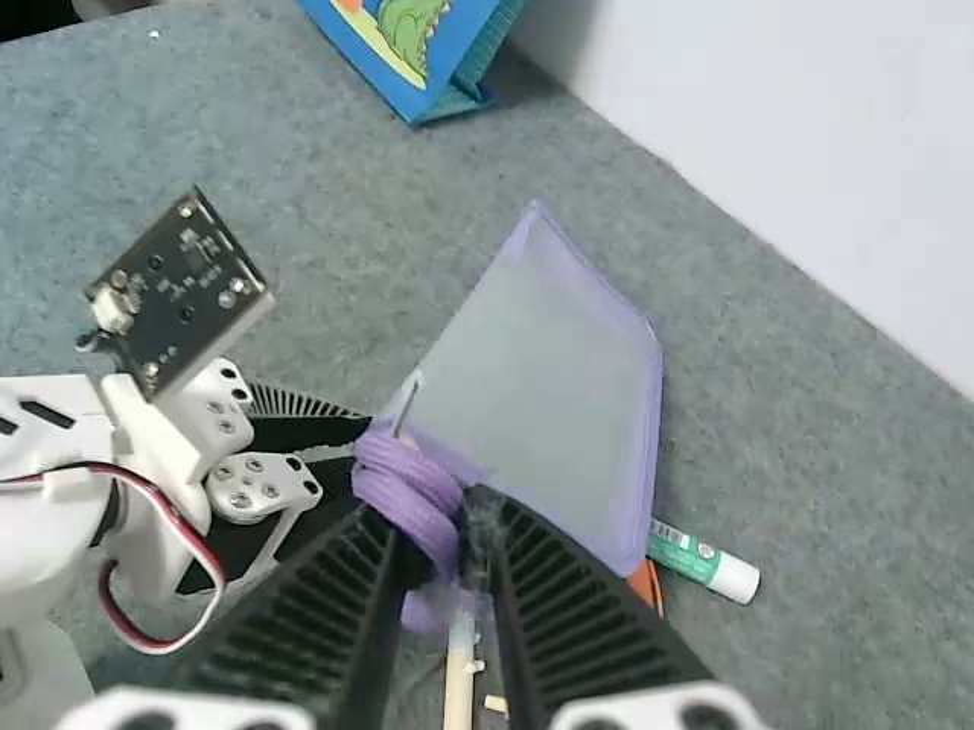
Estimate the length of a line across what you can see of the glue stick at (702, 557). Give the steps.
Real span ≈ 1.9 cm
Endpoints: (692, 579), (709, 545)
Span in the image = √((709 - 692)² + (579 - 545)²) = 38 px
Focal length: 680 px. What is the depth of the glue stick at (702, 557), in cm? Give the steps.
Distance = focal length × real span / span in the image = 680 × 1.9 / 38 = 34.0 cm
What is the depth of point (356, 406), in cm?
38.9
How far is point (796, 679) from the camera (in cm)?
34.0
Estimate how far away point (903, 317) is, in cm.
47.7
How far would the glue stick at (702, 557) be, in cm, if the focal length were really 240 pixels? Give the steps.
Distance = focal length × real span / span in the image = 240 × 1.9 / 38 = 12.0 cm
